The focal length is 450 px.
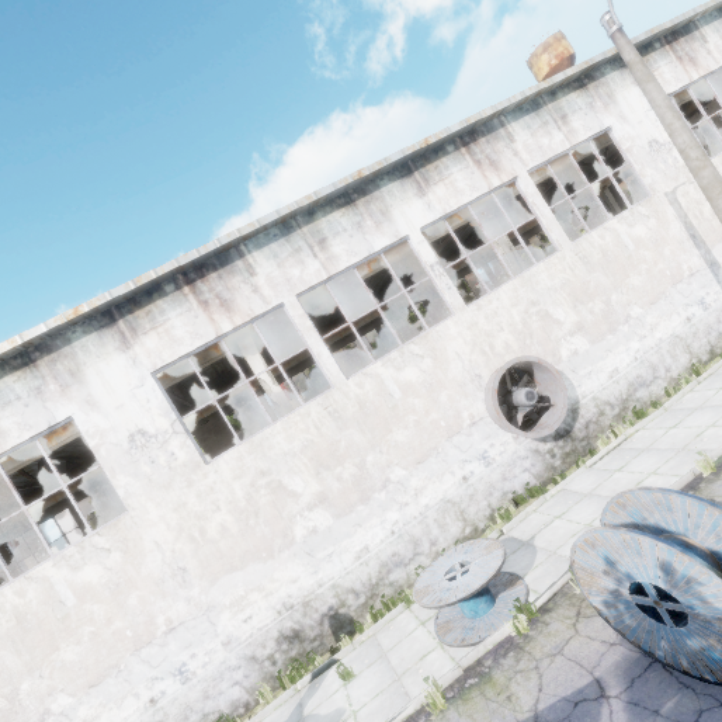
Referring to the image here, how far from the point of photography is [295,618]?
34.4 feet

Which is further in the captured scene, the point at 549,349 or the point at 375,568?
the point at 549,349

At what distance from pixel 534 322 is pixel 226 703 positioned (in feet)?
41.2

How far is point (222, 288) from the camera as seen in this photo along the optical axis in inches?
456

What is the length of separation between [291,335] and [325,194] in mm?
16159

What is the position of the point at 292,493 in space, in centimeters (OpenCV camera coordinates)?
(-171, 332, 1101)

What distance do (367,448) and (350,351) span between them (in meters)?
26.0

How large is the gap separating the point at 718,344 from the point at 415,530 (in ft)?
37.4

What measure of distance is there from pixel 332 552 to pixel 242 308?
6585 millimetres

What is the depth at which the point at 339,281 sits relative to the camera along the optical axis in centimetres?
1535

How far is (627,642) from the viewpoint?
626cm

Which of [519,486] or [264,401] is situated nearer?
[519,486]

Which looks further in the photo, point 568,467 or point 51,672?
point 568,467

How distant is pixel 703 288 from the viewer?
580 inches

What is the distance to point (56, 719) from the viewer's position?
30.0 ft

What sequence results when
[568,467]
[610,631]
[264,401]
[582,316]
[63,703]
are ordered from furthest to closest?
1. [264,401]
2. [582,316]
3. [568,467]
4. [63,703]
5. [610,631]

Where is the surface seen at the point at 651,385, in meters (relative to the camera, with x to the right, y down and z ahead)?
(8.70, 0.76, 13.70)

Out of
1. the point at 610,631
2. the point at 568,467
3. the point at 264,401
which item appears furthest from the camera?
the point at 264,401

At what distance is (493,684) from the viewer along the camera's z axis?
6834 mm

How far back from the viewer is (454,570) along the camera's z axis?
30.2 feet

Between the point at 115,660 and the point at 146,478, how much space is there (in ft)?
13.2

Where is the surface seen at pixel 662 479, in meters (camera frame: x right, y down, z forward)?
(6.42, 2.55, 9.64)

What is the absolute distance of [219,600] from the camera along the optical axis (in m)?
10.2
